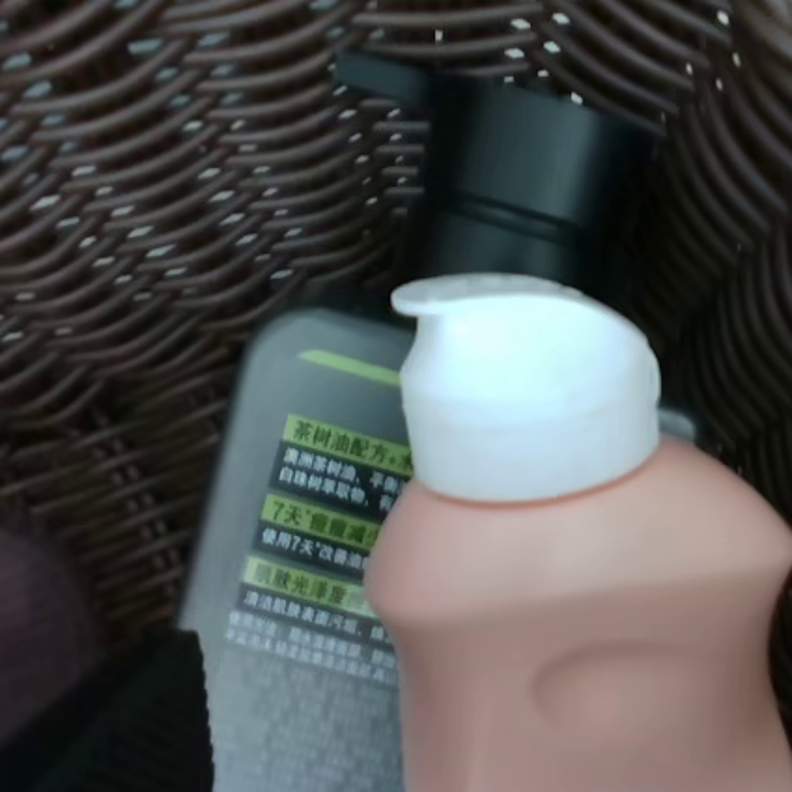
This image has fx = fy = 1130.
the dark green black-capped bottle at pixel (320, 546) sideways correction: left 26 millimeters
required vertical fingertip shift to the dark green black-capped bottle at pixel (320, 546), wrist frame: up 2 millimeters
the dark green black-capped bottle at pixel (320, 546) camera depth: 141 millimeters
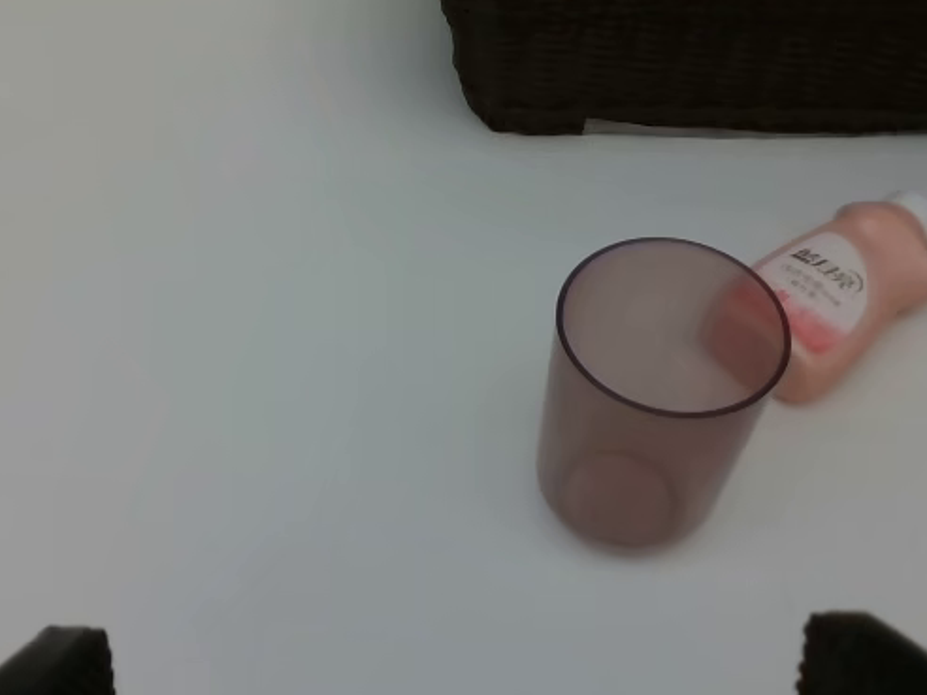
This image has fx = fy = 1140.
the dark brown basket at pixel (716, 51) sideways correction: right 120 millimeters
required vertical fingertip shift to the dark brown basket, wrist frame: up 13 millimeters
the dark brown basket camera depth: 479 millimeters
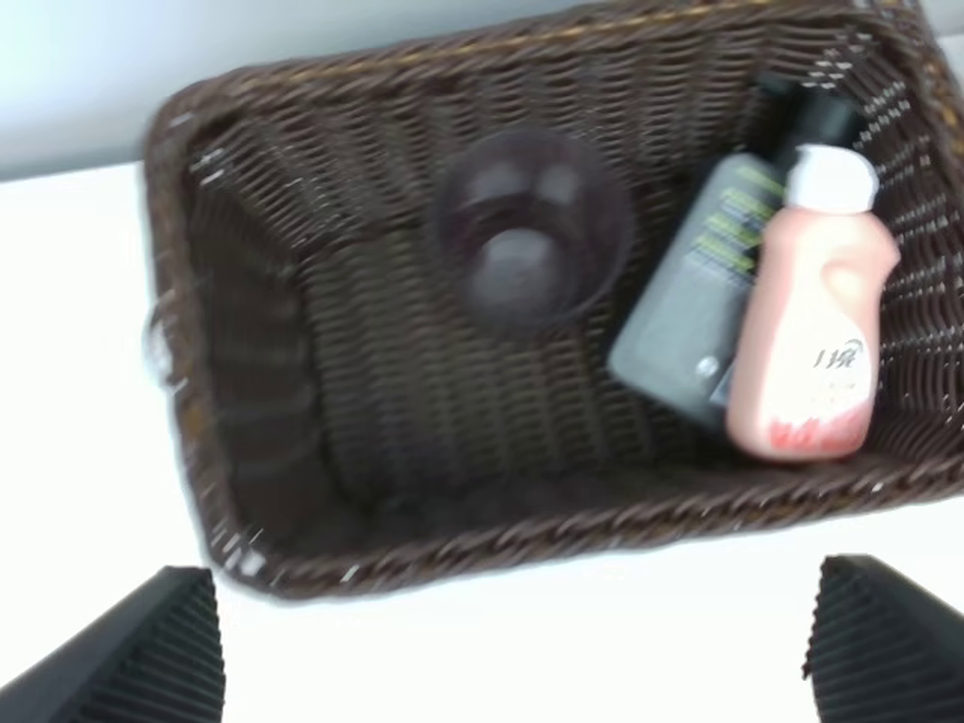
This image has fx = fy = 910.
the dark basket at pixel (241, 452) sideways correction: left 91 millimeters
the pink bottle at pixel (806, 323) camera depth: 319 millimeters
